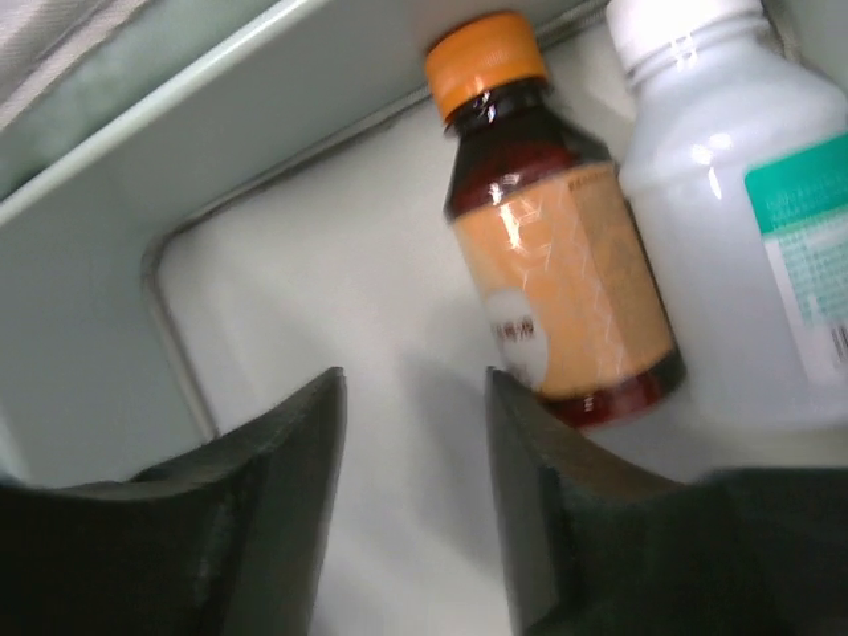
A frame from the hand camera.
Distance from the end of the fingers to the brown bottle at (537, 211), please. Roughly is fine. About 0.06 m
Distance from the end of the fingers to the white bottle at (740, 131), please. Roughly is fine. About 0.10 m
